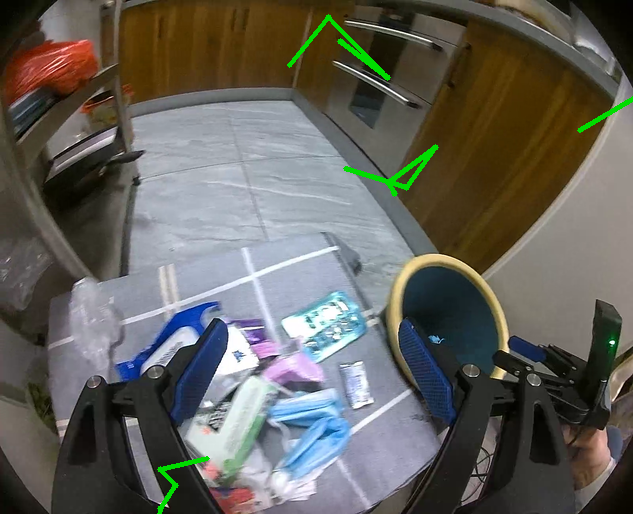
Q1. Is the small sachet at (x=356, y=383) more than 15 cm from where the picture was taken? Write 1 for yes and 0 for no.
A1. 1

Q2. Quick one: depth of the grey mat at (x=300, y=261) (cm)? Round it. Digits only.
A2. 36

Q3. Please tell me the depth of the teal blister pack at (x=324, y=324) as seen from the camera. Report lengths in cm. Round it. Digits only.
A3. 30

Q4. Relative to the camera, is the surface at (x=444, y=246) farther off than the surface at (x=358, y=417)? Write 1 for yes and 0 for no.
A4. 1

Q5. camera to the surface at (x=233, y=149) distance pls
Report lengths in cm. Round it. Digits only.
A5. 91

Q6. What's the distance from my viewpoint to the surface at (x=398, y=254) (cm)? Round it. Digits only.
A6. 75

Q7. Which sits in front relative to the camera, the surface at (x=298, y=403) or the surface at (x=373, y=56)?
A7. surface at (x=298, y=403)

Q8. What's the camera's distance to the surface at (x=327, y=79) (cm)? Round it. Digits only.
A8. 94

